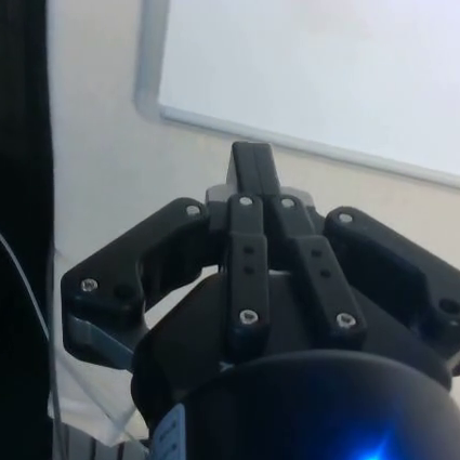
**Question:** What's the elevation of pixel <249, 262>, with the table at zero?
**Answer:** about 37.0 cm

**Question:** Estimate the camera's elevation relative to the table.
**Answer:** about 49.3 cm

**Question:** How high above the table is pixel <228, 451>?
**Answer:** about 42.8 cm

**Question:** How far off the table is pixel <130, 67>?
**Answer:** about 0.0 cm

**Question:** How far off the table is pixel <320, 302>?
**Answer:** about 38.4 cm

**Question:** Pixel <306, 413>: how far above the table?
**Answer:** about 42.0 cm

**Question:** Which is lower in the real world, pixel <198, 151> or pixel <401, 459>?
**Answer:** pixel <198, 151>

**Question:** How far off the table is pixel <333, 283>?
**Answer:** about 37.5 cm

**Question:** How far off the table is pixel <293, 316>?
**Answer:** about 38.3 cm

